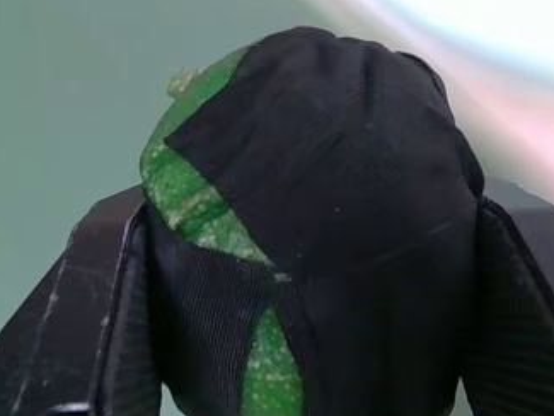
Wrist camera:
(1) What distance is the dark green-black ball seen at [305, 273] from the camera at?
Solution: It's about 2.6 inches away.
